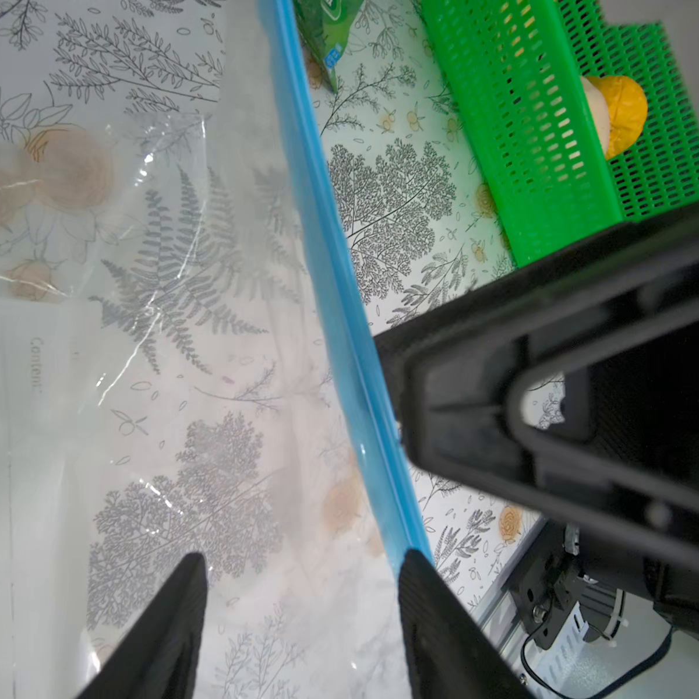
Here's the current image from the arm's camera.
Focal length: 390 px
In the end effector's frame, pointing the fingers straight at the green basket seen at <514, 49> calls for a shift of 6 in to the right and 5 in up.
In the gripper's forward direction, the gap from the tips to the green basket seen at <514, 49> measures 11 in.
